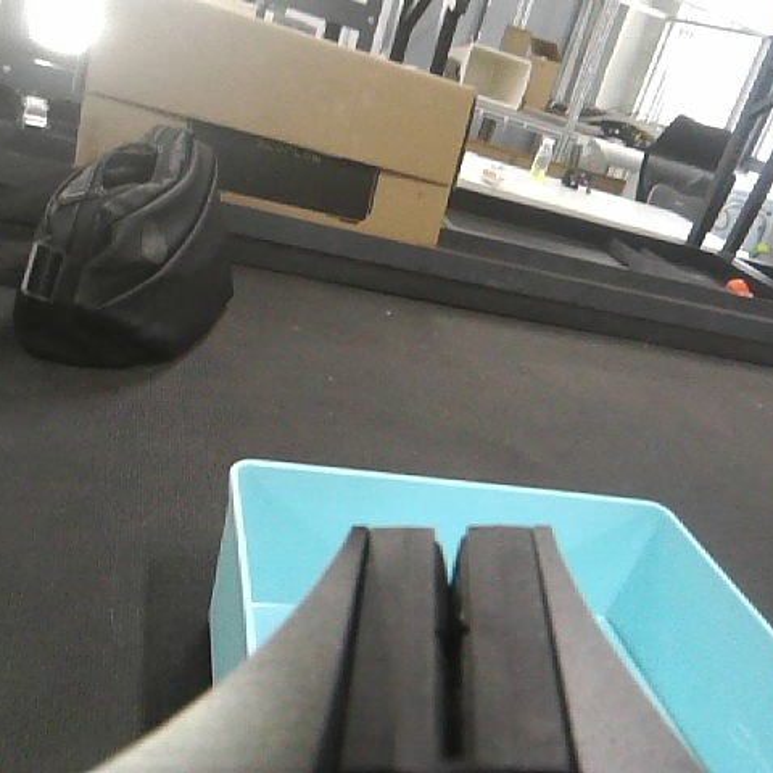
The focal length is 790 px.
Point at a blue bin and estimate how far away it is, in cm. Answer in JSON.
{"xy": [743, 646], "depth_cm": 48.6}
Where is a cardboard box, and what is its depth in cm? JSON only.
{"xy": [277, 113], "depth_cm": 103.2}
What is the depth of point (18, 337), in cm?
70.9
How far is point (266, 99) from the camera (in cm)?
102.0
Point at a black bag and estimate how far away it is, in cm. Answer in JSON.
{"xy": [123, 242], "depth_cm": 68.2}
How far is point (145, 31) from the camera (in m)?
0.946
